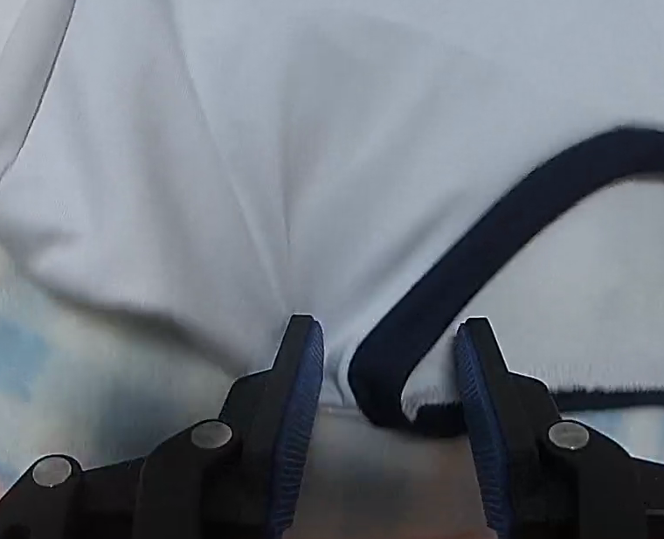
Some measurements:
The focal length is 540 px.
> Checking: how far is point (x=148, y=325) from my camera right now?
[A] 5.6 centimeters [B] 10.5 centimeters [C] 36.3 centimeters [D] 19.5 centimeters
B
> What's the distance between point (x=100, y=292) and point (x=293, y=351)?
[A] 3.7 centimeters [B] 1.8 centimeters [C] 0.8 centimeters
A
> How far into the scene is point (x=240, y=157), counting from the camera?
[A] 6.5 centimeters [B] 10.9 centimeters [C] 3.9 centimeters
B
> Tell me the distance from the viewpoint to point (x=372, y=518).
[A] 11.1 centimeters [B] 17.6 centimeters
A
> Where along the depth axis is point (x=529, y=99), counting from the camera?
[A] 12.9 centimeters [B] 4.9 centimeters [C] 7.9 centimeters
A
